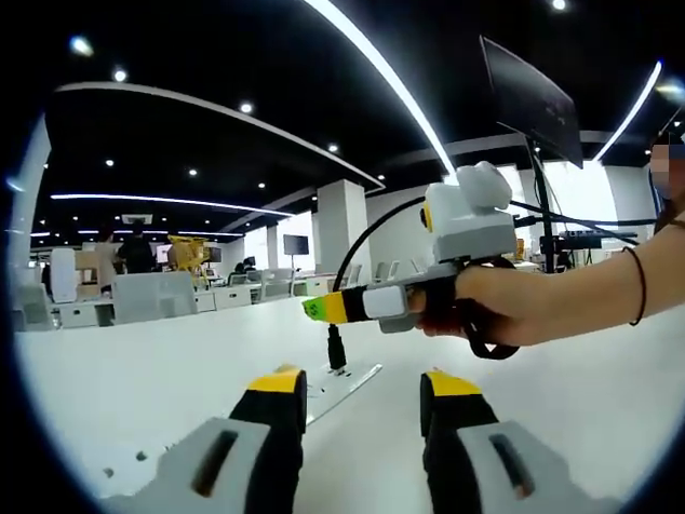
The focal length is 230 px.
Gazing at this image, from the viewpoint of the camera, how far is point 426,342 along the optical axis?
0.270m

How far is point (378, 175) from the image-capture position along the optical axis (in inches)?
181.87

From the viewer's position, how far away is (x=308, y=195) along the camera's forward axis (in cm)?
532.6

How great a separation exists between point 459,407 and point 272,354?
263mm

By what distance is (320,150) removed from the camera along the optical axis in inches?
127.11

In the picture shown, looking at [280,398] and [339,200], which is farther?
[339,200]

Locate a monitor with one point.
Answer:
[531, 99]

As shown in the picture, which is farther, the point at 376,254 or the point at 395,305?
the point at 376,254

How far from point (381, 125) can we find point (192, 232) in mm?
5971

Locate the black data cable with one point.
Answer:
(368, 232)

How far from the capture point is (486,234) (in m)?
0.135

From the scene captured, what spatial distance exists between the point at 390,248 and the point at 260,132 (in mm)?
3726

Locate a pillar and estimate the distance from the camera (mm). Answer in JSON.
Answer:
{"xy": [339, 230], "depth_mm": 4240}

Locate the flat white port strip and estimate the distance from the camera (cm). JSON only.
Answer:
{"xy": [347, 391], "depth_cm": 17.3}

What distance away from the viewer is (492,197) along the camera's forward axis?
5.36 inches

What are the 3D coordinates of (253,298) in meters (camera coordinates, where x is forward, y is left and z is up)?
(2.280, 0.959, -0.438)

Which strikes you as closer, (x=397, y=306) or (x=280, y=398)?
(x=280, y=398)

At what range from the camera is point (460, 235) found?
0.142 metres

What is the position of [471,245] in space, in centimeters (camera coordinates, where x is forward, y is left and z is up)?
(13.9, -8.9, 0.8)

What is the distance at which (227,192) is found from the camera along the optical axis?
15.078ft

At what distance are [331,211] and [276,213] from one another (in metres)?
2.116

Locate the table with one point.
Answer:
(125,375)
